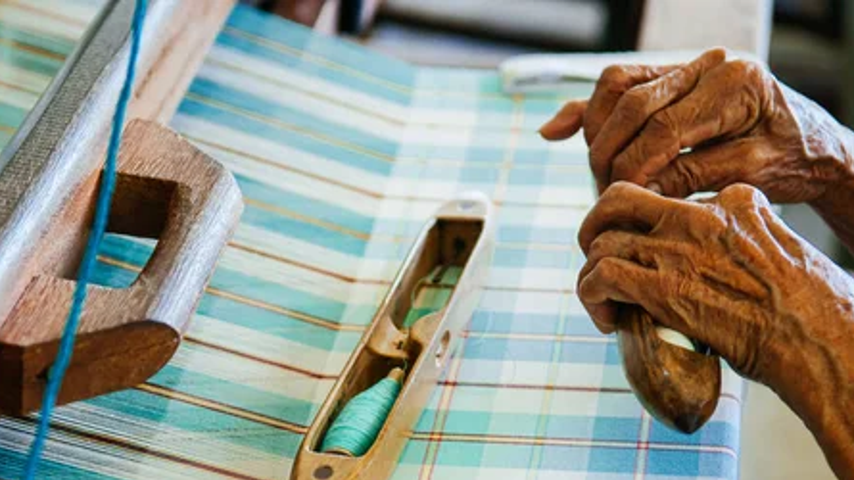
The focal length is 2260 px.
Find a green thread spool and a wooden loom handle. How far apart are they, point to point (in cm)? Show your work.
Green thread spool: at (363, 417), depth ≈ 121.3 cm
Wooden loom handle: at (139, 308), depth ≈ 111.0 cm
Gap in the image plane ≈ 12.3 cm
Depth gap = 121.3 − 111.0 = 10.3 cm
Distance = √(gap in the image plane² + depth gap²) = √(12.3² + 10.3²) = 16.0 cm
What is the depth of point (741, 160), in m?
1.360
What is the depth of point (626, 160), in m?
1.333
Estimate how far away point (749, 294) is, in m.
1.215
